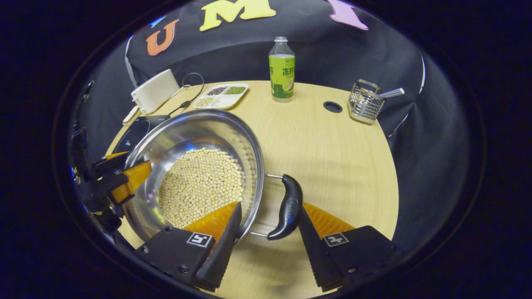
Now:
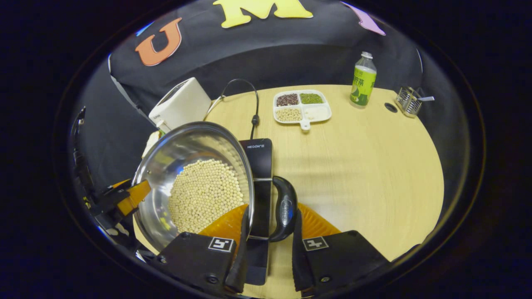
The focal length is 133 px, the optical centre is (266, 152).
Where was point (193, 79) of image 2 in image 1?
[168, 70]
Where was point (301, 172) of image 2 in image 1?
hidden
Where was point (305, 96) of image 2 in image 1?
[233, 88]
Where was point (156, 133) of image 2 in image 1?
[137, 107]
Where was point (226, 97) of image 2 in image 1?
[190, 86]
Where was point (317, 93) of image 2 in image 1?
[245, 86]
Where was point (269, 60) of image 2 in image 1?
[228, 58]
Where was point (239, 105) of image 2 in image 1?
[190, 94]
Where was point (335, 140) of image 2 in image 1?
hidden
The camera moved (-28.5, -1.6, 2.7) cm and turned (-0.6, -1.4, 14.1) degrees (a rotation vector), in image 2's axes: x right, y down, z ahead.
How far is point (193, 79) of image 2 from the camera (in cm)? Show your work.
In image 1: (168, 70)
Lens distortion: too large to triangulate
Depth ≈ 35.2 cm
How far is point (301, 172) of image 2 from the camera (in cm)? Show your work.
In image 1: hidden, so can't triangulate
Depth ≈ 26.5 cm
